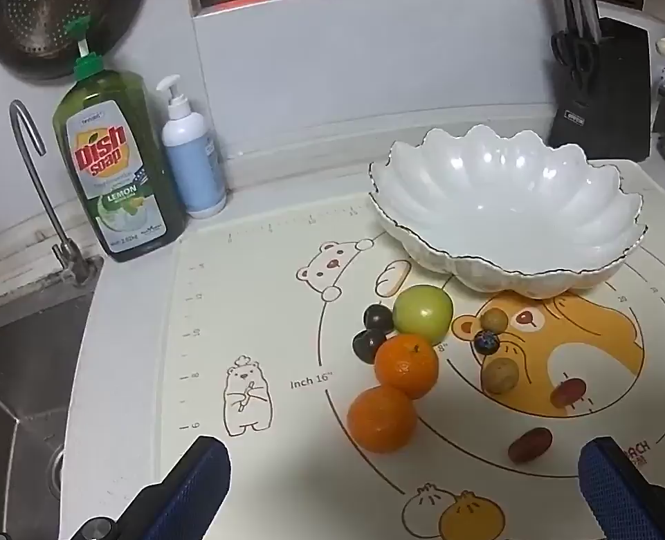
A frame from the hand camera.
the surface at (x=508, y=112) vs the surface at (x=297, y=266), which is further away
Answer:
The surface at (x=508, y=112), it's more distant.
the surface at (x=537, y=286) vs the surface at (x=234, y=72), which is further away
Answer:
The surface at (x=234, y=72), it's more distant.
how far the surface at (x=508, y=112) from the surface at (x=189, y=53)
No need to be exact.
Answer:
My estimate is 47 cm.
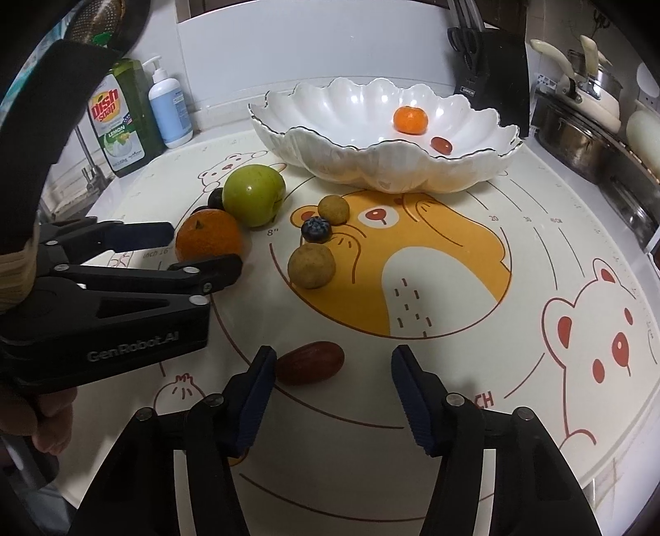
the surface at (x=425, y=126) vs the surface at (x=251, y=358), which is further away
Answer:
The surface at (x=425, y=126), it's more distant.
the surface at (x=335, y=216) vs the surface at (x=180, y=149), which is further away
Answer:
The surface at (x=180, y=149), it's more distant.
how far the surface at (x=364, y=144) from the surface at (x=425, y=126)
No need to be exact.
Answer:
My estimate is 10 cm.
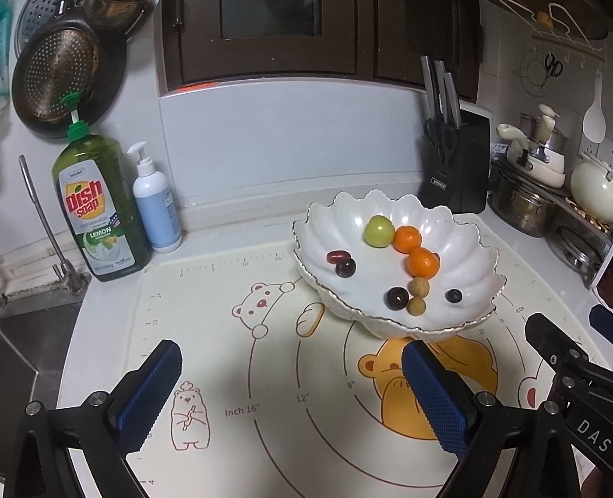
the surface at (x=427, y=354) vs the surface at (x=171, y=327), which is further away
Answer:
The surface at (x=171, y=327), it's more distant.
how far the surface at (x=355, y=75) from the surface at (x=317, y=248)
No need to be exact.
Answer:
My estimate is 38 cm.
